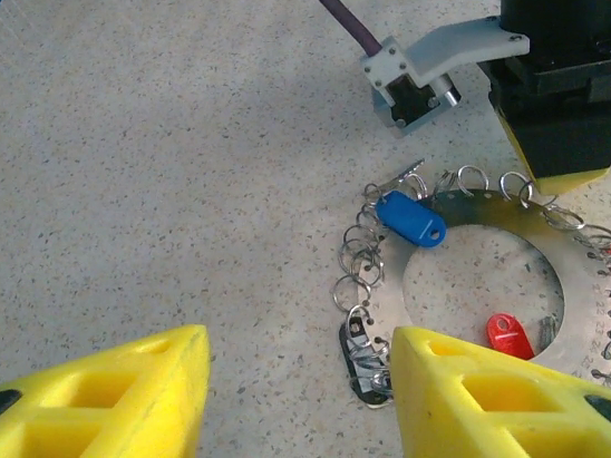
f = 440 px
### I want to know the distance between the gripper fingertips and the blue key. [centimeters]
19.4

### I want to know the distance between the gripper fingertips and the red tag at pixel (505, 332). [centimeters]
19.0

